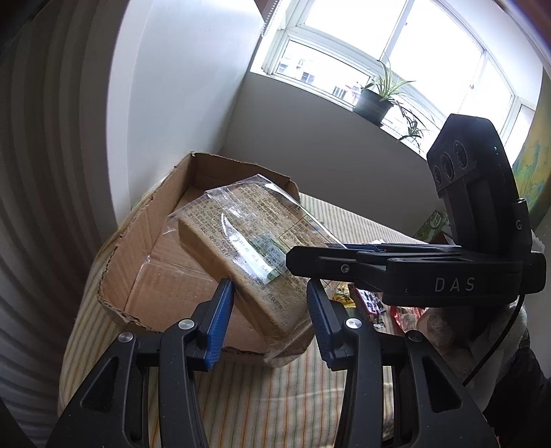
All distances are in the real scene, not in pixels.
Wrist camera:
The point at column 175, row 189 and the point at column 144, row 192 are 5.4 cm apart.
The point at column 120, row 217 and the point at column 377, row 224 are 50.0 cm apart.
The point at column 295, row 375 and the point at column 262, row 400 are 4.2 cm apart.
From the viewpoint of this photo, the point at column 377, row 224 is 46.0 cm away.
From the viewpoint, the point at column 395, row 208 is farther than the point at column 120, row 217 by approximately 72.0 cm.
